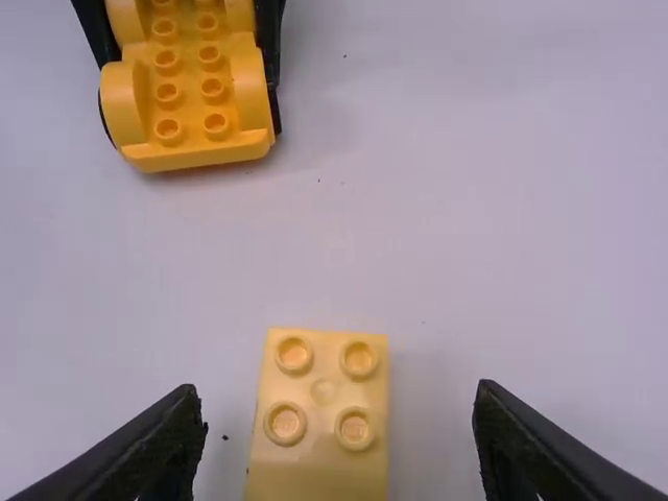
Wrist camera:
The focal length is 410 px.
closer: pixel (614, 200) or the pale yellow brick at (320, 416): the pale yellow brick at (320, 416)
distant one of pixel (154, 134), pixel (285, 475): pixel (154, 134)
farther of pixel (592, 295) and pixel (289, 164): pixel (289, 164)
